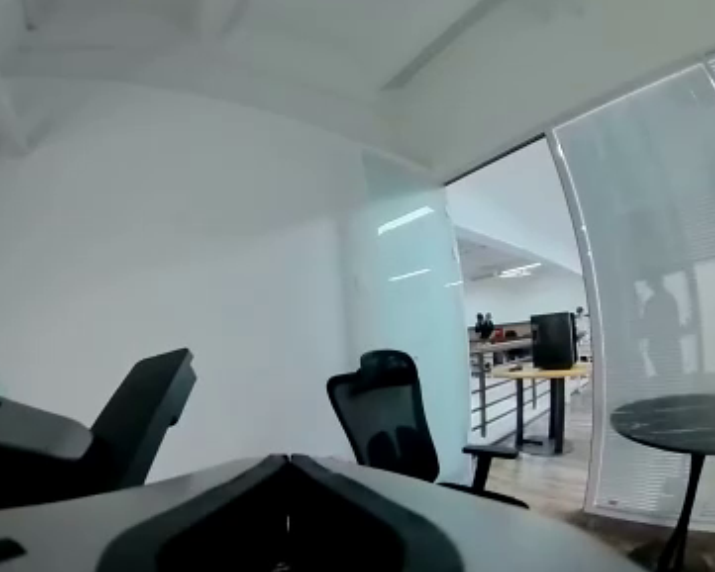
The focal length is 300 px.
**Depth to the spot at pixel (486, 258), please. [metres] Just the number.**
3.54

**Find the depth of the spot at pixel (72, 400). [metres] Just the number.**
0.80

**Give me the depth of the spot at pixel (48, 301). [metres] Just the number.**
0.81

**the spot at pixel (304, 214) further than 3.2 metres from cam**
No

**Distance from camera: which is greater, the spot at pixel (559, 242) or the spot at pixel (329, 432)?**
spot at pixel (559, 242)

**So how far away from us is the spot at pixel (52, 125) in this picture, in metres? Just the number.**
0.89

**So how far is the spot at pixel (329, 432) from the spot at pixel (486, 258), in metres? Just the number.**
2.84

